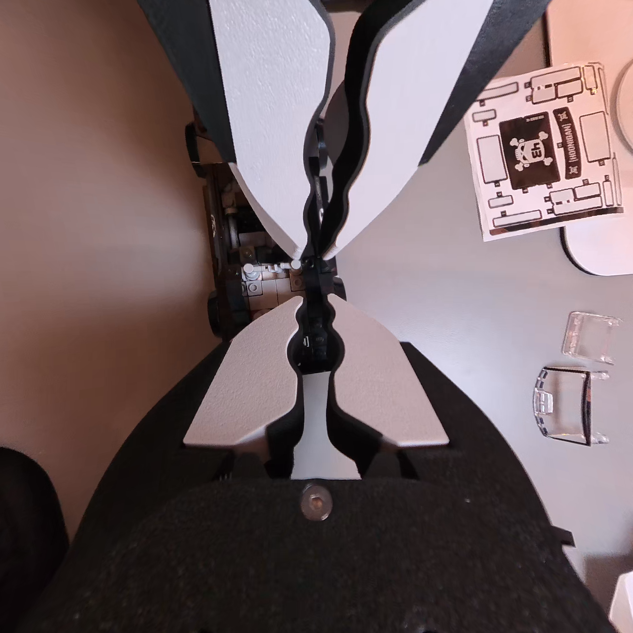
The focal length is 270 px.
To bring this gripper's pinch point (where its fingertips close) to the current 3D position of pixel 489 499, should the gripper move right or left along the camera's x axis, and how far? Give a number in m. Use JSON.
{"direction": "right", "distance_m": 0.035}

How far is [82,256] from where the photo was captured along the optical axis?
16.4 cm

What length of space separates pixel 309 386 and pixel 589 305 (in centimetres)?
20.6

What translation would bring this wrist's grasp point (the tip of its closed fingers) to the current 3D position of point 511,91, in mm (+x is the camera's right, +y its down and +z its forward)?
(134, -146, 37)

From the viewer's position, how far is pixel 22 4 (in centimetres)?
16.3

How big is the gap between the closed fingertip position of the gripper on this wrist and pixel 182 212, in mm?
106

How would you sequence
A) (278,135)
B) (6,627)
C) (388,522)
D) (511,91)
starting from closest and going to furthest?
(388,522), (278,135), (6,627), (511,91)

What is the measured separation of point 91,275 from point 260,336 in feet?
0.458

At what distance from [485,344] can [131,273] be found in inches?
9.35

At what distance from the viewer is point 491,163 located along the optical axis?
0.183 meters

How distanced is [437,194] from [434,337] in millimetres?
98

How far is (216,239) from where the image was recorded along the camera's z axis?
146mm

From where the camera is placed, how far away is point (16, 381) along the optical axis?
0.161 meters

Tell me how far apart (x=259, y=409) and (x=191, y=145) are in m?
0.141

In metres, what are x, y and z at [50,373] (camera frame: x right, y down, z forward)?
(-0.162, 0.035, 0.162)

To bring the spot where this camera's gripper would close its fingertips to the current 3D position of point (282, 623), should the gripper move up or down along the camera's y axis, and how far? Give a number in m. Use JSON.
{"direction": "down", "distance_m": 0.051}

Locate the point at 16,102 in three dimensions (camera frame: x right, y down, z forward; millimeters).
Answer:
(-183, -131, 162)

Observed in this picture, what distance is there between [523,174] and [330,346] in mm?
190

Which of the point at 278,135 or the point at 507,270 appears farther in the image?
the point at 507,270

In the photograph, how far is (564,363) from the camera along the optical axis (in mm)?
187

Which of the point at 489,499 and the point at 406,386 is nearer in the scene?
the point at 489,499

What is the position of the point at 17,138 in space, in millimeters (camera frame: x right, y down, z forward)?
(-183, -109, 162)

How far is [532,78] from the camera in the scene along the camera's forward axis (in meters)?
0.179

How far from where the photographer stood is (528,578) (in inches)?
1.61

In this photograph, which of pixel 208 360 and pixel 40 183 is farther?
pixel 40 183

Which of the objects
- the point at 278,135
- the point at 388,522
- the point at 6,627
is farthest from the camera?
the point at 6,627

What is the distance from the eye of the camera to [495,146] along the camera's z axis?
18.3cm
